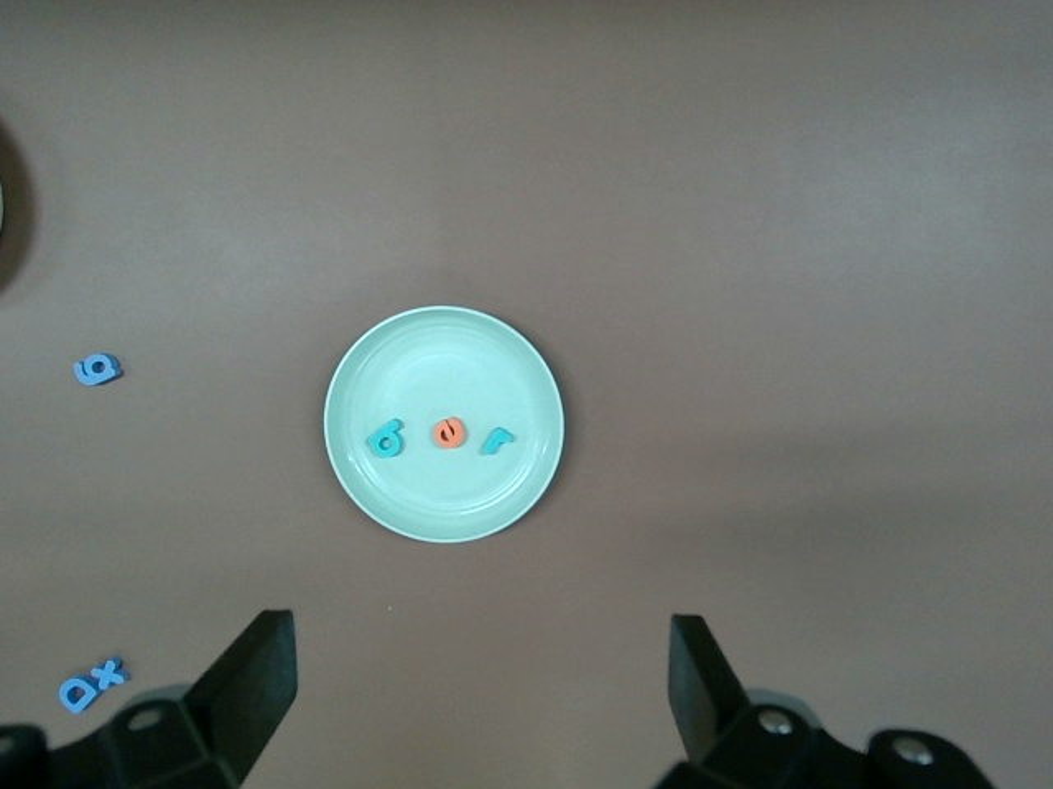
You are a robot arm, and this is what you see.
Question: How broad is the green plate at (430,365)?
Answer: 19.9 cm.

